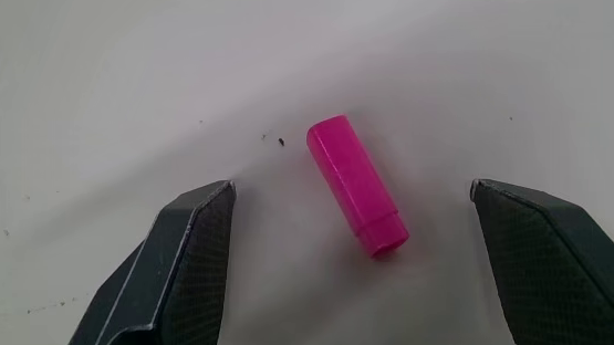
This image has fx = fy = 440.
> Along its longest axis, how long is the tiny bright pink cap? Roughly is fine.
0.03 m
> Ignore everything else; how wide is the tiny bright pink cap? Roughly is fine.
0.01 m
